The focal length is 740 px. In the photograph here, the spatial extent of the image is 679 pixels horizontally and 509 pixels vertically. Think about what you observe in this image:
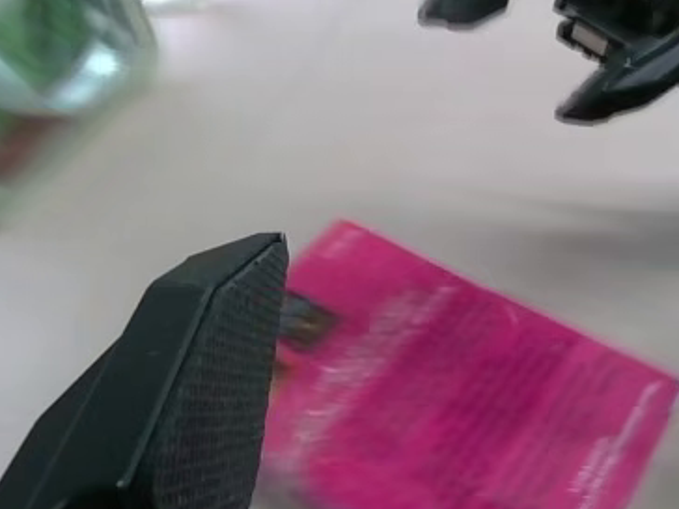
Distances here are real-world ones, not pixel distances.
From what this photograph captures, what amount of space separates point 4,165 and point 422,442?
35.5 centimetres

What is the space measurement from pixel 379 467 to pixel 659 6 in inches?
9.35

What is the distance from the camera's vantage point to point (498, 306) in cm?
38.2

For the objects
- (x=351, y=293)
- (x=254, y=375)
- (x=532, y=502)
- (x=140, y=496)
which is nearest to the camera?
(x=140, y=496)

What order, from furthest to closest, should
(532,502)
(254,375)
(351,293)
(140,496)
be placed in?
(351,293) → (532,502) → (254,375) → (140,496)

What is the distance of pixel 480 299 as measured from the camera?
386 millimetres

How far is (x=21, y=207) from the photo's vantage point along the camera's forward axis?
51.0 centimetres

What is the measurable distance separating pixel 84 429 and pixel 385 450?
27.7 centimetres

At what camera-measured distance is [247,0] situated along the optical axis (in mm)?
719

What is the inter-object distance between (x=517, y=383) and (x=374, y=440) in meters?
0.074

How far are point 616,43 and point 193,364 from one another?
0.308m

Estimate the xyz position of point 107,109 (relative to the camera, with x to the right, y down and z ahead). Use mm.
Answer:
(-181, -115, 595)

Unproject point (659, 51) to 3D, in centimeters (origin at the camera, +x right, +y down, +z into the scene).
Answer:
(14.3, -9.1, 31.0)

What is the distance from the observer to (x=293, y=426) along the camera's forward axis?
0.342m

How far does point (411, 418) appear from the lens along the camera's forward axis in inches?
13.36

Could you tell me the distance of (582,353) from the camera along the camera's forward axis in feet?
1.165

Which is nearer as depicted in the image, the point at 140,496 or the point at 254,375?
the point at 140,496

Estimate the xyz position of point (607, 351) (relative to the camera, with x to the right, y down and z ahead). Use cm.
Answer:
(13.2, 4.8, 35.4)

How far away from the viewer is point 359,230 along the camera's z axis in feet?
1.418

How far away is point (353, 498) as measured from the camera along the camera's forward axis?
1.038ft

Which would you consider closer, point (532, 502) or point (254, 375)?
point (254, 375)
